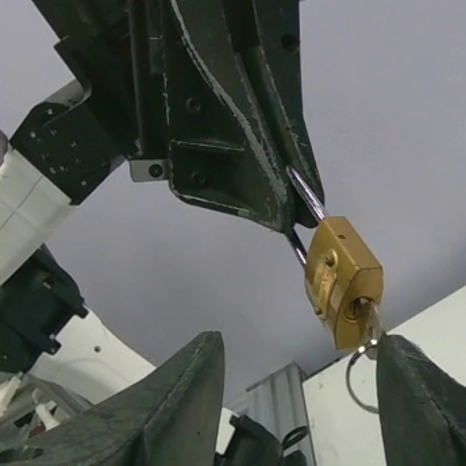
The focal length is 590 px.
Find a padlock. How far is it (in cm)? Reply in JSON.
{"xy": [343, 278], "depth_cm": 15.8}
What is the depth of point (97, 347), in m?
0.546
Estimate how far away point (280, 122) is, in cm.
21.1
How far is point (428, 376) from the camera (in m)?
0.110
